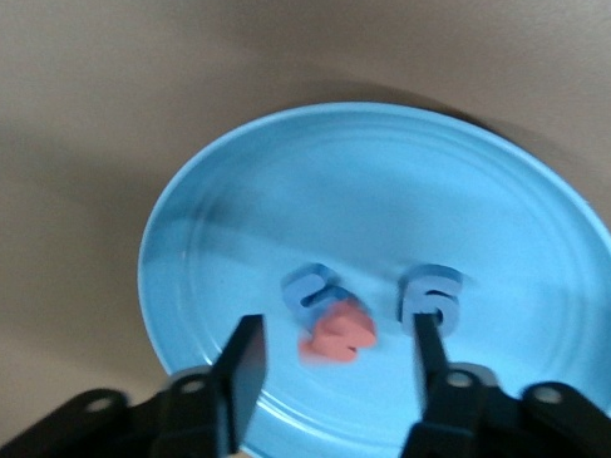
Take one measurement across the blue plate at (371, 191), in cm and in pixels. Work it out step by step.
Physical size ≈ 18.8 cm
Edge pixels: (145, 321), (607, 232)
Apparent size = sqrt((607 - 145)^2 + (321 - 232)^2) = 470 px
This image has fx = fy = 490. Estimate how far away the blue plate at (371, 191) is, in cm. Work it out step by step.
Depth = focal length * physical size / apparent size = 490 * 18.8 / 470 = 19.6 cm
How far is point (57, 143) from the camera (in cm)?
21.2
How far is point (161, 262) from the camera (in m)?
0.201
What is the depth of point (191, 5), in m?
0.178
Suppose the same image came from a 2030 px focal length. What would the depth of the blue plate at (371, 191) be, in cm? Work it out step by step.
Depth = focal length * physical size / apparent size = 2030 * 18.8 / 470 = 81.2 cm
